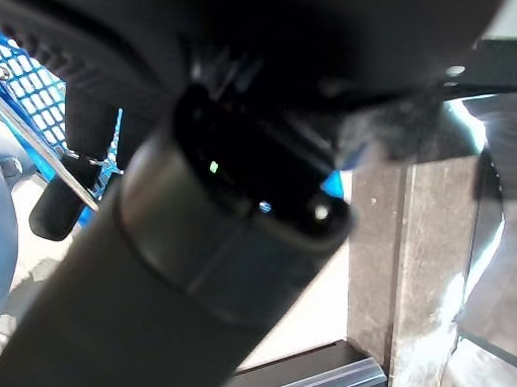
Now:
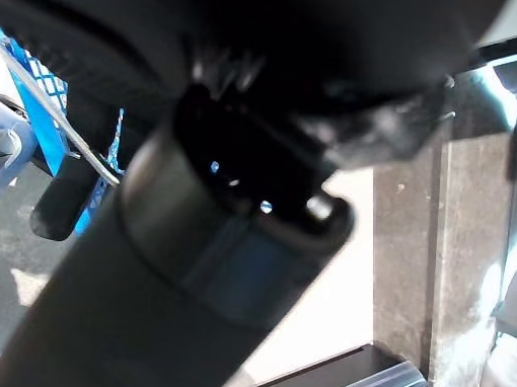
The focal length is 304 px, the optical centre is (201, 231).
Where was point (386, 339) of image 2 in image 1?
[357, 337]
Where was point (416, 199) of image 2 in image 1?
[385, 213]
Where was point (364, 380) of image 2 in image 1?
[331, 371]
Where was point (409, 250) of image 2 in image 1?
[377, 259]
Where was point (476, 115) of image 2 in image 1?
[442, 141]
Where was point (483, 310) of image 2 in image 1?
[444, 316]
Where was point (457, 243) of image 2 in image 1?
[419, 256]
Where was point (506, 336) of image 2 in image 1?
[466, 341]
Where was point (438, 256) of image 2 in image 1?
[400, 267]
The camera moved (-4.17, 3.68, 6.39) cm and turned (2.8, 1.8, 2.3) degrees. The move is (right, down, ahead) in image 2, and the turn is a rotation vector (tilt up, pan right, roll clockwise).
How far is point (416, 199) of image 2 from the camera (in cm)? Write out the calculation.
In image 1: (385, 213)
Lens distortion: small
With the camera's turn undone = (385, 213) rotated by (-2.8, -1.8, -2.3) degrees = (371, 221)
Disparity in x = 371 - 416 = -45 px
Pixels from centre = 371 - 201 = 170 px
Depth = (focal length * move right - pixels from centre * move ahead) / disparity = (304 * (-4.17) - 170 * 6.39) / (-45) = (-1267.68 - 1086.3) / (-45) = -2353.98 / (-45) = 52.3 cm
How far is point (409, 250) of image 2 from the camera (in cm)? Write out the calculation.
In image 1: (377, 259)
Lens distortion: small
With the camera's turn undone = (377, 259) rotated by (-2.8, -1.8, -2.3) degrees = (367, 267)
Disparity in x = 367 - 409 = -42 px
Pixels from centre = 367 - 201 = 166 px
Depth = (focal length * move right - pixels from centre * move ahead) / disparity = (304 * (-4.17) - 166 * 6.39) / (-42) = (-1267.68 - 1060.74) / (-42) = -2328.42 / (-42) = 55.4 cm
